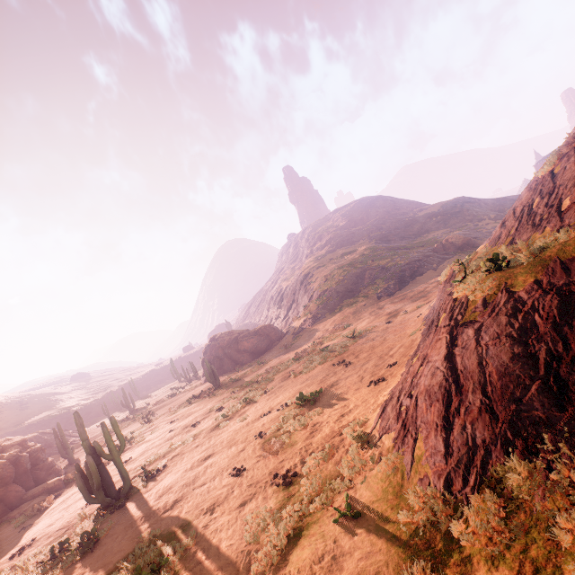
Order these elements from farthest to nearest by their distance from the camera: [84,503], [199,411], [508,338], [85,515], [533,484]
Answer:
[199,411], [84,503], [85,515], [508,338], [533,484]

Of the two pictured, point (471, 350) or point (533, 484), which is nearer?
point (533, 484)

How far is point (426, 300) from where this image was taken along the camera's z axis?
22.4m

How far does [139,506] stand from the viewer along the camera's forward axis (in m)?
10.1

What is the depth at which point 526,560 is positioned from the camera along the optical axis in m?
3.51

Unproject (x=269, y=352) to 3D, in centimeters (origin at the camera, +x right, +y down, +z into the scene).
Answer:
(-223, 789, 3484)

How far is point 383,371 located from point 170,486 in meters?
9.16

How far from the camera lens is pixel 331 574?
14.8ft

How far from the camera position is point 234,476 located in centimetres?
905

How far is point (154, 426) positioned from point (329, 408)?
60.5 ft

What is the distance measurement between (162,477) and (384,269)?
1375 inches

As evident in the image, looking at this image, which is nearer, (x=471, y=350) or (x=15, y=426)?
(x=471, y=350)

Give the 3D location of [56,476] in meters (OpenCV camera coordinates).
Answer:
(-15.58, 12.73, 19.36)

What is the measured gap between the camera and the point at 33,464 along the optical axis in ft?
63.6

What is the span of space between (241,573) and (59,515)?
41.9ft

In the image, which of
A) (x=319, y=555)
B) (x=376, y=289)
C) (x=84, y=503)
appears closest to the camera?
(x=319, y=555)

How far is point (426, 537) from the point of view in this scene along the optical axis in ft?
14.4

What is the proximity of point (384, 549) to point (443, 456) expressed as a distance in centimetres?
178

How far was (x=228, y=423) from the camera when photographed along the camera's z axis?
1477 cm

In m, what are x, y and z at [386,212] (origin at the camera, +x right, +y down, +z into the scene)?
(24.34, -18.40, 70.50)

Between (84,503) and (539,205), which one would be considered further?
(84,503)

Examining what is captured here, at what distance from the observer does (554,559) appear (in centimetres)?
338

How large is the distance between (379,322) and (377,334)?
12.2 feet
